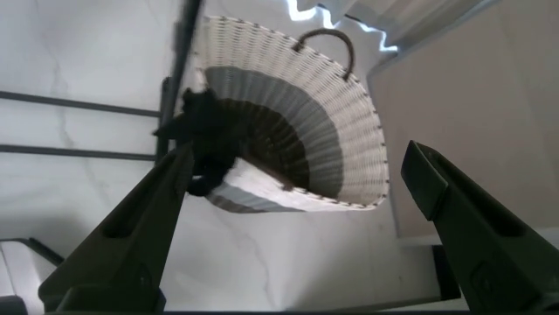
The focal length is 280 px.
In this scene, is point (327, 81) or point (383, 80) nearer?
point (327, 81)

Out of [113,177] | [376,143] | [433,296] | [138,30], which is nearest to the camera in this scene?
[376,143]

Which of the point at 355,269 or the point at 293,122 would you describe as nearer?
the point at 293,122

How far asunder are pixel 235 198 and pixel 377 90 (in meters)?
0.941

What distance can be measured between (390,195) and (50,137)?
48.23 inches

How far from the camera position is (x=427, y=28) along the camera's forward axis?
137.6cm

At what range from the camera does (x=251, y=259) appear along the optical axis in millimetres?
914

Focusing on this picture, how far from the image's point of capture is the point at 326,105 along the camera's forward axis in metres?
0.768

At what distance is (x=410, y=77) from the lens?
47.37 inches

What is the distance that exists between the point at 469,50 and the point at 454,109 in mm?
219

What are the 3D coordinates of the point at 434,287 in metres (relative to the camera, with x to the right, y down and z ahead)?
(0.690, 0.568, 1.232)

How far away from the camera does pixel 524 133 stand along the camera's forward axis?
2.886ft

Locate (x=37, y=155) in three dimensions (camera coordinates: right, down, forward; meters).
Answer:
(-0.628, -0.006, 0.733)

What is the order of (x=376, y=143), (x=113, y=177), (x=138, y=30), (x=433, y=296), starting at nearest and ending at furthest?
(x=376, y=143) < (x=113, y=177) < (x=138, y=30) < (x=433, y=296)

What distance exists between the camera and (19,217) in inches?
27.02

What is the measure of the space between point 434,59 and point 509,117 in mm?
360

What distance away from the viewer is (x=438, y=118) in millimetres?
1099

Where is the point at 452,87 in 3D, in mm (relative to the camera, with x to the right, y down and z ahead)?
(662, -264, 1066)

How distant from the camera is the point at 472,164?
0.990 meters

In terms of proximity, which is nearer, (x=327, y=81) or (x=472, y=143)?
(x=327, y=81)

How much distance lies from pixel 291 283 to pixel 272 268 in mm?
87

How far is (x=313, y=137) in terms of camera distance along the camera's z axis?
2.800 ft

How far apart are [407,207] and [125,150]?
1070 millimetres
